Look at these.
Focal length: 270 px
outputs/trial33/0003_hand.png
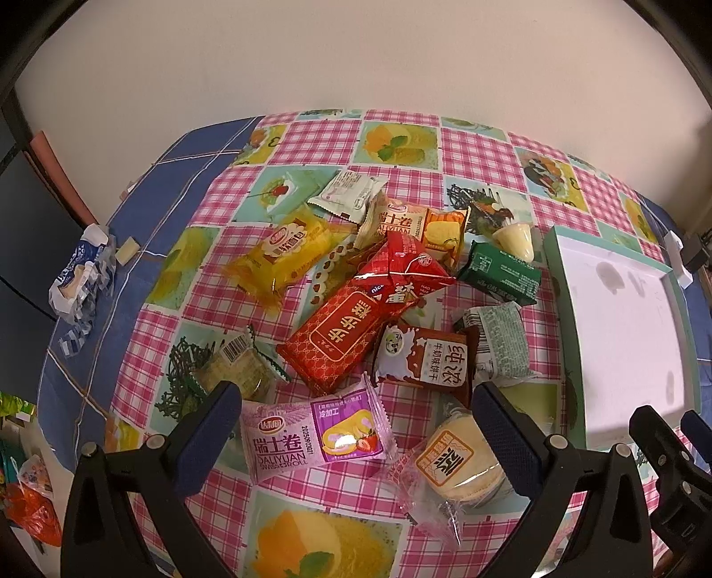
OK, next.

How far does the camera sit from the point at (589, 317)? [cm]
~20.5 cm
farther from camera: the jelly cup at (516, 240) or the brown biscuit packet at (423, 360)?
The jelly cup
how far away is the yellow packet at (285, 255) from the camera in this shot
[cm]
~20.8 cm
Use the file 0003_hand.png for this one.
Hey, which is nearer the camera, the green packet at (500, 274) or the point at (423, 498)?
The point at (423, 498)
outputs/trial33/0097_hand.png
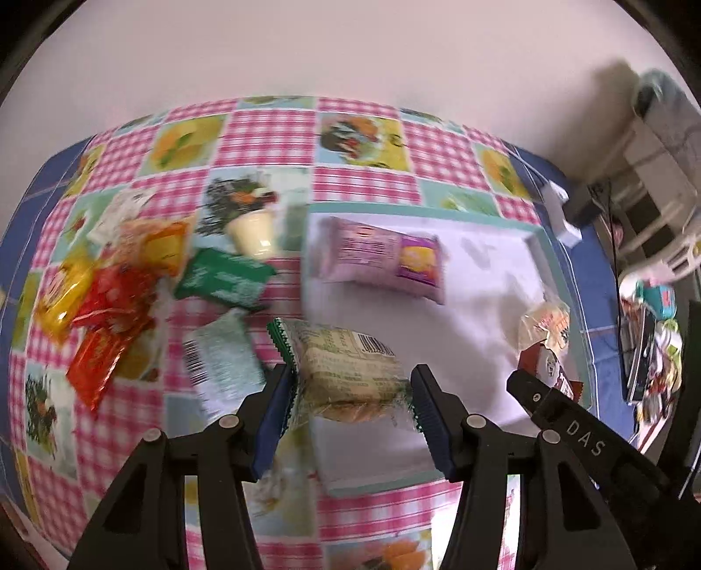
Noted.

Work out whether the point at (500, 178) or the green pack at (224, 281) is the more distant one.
The point at (500, 178)
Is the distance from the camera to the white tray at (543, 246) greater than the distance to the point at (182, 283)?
Yes
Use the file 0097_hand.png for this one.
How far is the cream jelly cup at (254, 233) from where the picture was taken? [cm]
~20.1 cm
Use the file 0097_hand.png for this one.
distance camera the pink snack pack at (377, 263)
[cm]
~19.9 cm
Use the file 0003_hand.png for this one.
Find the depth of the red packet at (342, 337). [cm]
~20.8 cm
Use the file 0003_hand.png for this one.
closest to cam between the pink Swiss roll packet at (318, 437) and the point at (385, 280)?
The pink Swiss roll packet at (318, 437)
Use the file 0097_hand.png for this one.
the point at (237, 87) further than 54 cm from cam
No
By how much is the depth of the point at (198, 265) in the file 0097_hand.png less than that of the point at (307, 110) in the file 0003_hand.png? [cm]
22.0 cm
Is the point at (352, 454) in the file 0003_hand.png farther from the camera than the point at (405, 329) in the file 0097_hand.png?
No
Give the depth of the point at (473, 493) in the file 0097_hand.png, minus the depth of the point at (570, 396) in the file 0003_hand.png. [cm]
-12.4 cm
